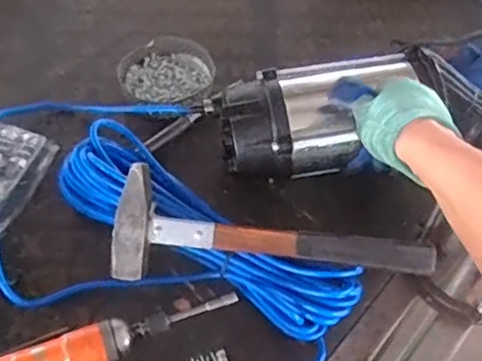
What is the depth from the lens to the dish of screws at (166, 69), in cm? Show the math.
Opposite edges: (116, 69), (215, 69)
True span across the line of sight ≈ 13.7 cm
Span in the image = 215 − 116 = 99 px
Focal length ≈ 600 px
Distance = focal length × true span / span in the image = 600 × 13.7 / 99 = 83.0 cm
